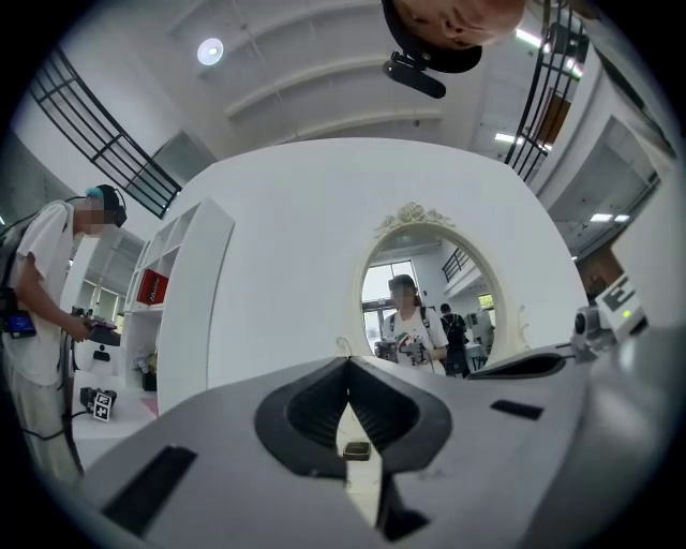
what depth is pixel (445, 211) at
I need it in millimetres. Tell me briefly. Maybe 540 millimeters.
Say which is nearer to the lens: pixel (436, 277) or pixel (390, 132). Answer in a sentence. That would be pixel (436, 277).
How far is pixel (390, 132) to pixel (436, 277) in millimetres? Tell me briefly. Looks like 4795 millimeters.
How much greater is the camera distance to pixel (282, 180) than to pixel (294, 299) in millimetres? Tell me briefly. by 359 millimeters
How far off is pixel (434, 151) from whoever took this picture in millimetres? Answer in a sentence. I'd estimate 758 millimeters.
